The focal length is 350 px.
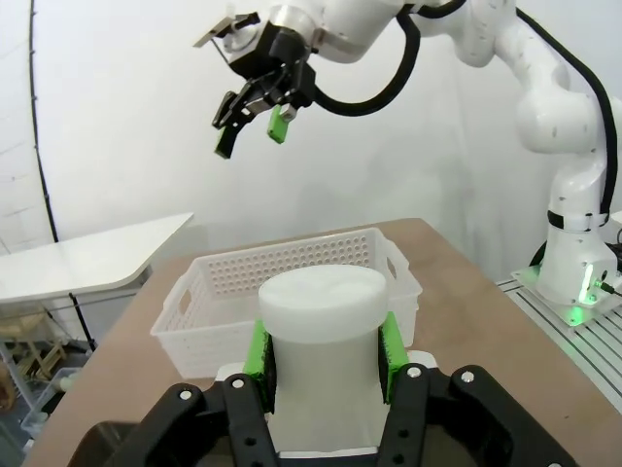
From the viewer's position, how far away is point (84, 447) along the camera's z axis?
24.0 centimetres

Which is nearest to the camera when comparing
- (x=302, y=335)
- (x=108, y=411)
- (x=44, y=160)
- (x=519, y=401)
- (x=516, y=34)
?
(x=302, y=335)

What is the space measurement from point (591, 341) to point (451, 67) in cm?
109.3

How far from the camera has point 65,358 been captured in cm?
191.2

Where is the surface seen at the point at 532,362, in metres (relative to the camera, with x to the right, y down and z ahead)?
(0.225, 0.126, 0.291)

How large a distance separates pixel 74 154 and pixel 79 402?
137.0 cm

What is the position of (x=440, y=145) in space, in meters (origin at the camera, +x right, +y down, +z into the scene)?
(0.499, -0.352, 1.254)

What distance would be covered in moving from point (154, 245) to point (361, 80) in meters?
0.936

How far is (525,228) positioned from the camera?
1.335m

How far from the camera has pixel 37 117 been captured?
1.248 m

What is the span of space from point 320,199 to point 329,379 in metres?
1.225

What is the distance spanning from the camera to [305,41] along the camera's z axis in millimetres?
407

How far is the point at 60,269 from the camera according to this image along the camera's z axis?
2.880 ft

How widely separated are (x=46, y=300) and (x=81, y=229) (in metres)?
0.822

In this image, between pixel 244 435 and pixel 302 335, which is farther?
pixel 302 335

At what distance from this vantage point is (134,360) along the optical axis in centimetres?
41.2

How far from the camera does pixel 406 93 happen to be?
1.200 meters

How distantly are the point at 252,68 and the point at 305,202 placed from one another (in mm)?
949

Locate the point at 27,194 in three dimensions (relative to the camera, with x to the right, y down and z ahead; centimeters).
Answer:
(-146.1, -22.4, 139.0)

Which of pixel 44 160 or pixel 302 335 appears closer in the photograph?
pixel 302 335

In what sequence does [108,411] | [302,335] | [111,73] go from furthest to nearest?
[111,73]
[108,411]
[302,335]

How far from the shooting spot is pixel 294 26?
398 millimetres

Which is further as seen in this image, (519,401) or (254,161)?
(254,161)
